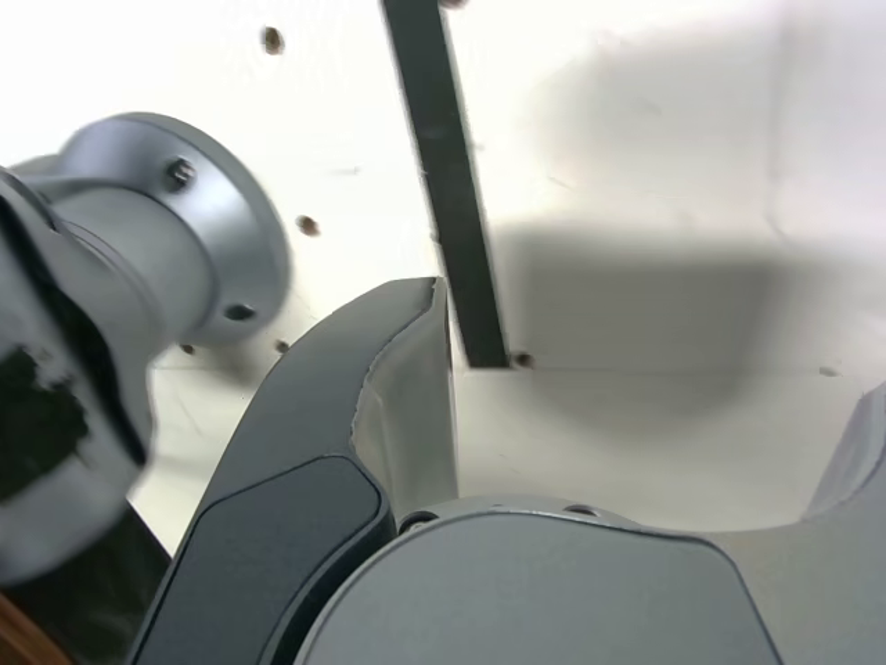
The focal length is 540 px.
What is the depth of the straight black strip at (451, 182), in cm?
20.1
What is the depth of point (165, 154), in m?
0.20
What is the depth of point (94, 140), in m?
0.21
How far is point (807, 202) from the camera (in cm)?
16.6
